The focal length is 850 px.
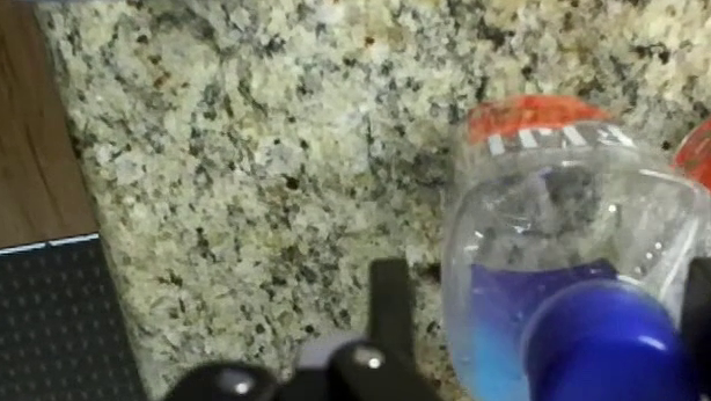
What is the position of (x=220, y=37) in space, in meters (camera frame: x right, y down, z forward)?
(-0.049, -0.060, 0.318)

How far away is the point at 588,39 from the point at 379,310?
198 mm

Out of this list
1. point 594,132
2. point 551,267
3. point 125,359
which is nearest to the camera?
point 551,267

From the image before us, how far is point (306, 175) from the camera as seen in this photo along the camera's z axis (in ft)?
1.08

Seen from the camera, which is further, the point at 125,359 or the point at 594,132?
the point at 125,359

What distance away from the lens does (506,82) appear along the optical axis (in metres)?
0.31

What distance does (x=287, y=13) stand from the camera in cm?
31.4

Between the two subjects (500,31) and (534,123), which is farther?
(500,31)

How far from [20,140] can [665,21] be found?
1113 mm

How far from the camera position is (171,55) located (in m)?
0.32

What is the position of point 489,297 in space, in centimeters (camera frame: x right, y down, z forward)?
(3.0, 2.2, 19.1)

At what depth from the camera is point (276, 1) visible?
12.33 inches

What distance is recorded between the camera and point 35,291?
1.31 meters

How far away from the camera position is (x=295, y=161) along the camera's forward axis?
328 mm

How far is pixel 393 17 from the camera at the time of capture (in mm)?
311

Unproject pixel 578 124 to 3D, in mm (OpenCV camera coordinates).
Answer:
(62, -21, 234)

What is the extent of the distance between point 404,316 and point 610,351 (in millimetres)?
37

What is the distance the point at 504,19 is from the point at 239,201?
12.2 centimetres

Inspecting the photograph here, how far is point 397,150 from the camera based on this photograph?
32.3 centimetres

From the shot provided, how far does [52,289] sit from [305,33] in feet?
3.60

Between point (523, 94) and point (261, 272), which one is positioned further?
point (261, 272)

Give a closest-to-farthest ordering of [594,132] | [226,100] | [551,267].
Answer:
[551,267] < [594,132] < [226,100]

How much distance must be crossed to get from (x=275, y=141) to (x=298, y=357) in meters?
0.09
